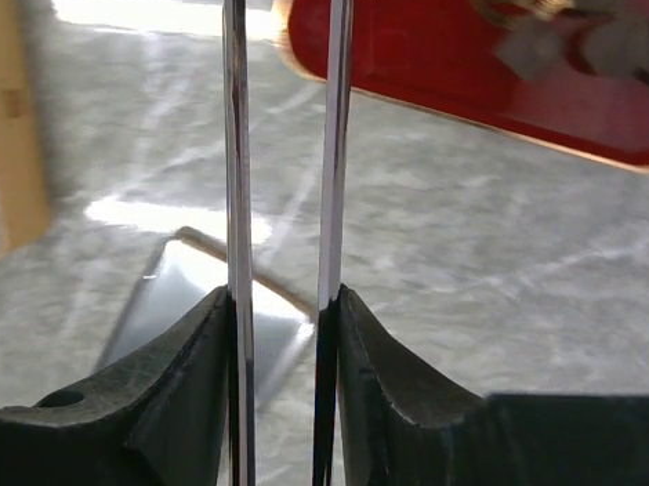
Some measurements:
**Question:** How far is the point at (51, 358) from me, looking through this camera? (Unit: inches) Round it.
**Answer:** 16 in.

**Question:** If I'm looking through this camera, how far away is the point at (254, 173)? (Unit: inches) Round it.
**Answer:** 14 in.

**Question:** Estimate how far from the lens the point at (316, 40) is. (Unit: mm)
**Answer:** 312 mm.

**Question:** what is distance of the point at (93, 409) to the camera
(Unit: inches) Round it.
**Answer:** 3 in.

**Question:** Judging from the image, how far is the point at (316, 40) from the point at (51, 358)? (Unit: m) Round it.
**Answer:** 0.31 m.

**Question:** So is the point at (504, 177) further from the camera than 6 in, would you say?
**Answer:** Yes.

